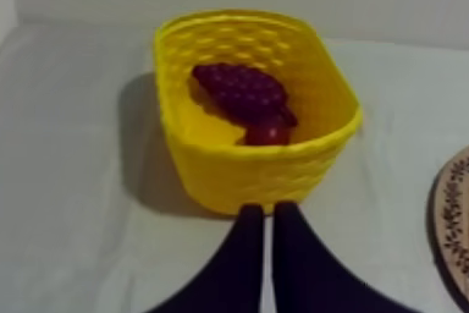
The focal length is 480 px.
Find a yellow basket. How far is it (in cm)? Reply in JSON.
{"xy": [233, 174], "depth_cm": 40.0}
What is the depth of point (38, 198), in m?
0.463
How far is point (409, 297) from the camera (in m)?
0.399
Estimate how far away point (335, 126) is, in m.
0.463
